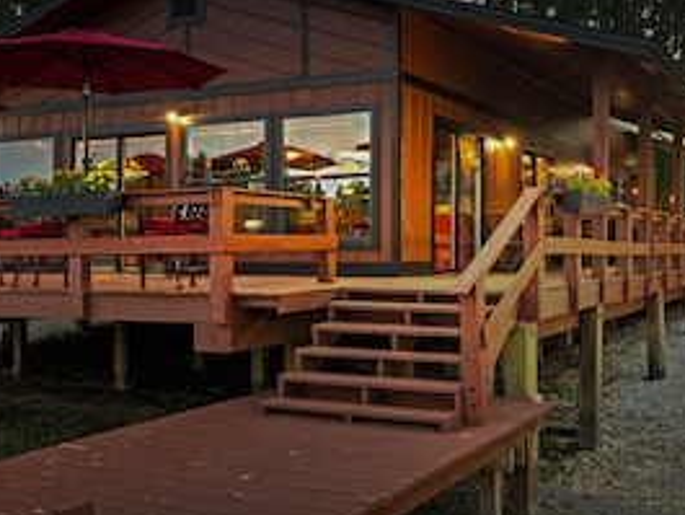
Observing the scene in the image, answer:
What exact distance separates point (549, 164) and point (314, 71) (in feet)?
20.7

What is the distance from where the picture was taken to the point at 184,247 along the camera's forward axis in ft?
23.3

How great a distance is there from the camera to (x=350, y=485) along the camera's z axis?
4.79 meters

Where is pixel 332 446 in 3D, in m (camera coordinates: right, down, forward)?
(-0.06, 1.22, 5.69)

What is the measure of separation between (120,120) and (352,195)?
13.8 feet

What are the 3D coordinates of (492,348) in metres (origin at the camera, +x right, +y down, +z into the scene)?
(1.13, 0.67, 6.53)

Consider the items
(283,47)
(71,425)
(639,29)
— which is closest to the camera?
(71,425)

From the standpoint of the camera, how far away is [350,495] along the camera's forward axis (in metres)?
4.60

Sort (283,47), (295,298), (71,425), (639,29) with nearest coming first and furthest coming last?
(295,298) → (71,425) → (283,47) → (639,29)

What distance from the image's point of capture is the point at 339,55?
37.2ft

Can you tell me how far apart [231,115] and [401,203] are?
2902mm

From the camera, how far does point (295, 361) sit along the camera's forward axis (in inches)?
281

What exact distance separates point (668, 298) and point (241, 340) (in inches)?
382

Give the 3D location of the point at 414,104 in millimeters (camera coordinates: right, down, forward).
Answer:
(948, -1974, 11335)

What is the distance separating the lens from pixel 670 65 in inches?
432

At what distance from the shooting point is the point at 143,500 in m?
4.64

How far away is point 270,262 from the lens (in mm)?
12379

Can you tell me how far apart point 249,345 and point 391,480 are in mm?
2650

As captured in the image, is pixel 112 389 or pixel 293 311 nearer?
pixel 293 311

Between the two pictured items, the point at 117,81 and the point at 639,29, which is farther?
the point at 639,29

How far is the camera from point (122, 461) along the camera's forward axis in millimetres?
5484

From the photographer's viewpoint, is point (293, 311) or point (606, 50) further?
point (606, 50)

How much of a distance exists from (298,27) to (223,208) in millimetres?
5475
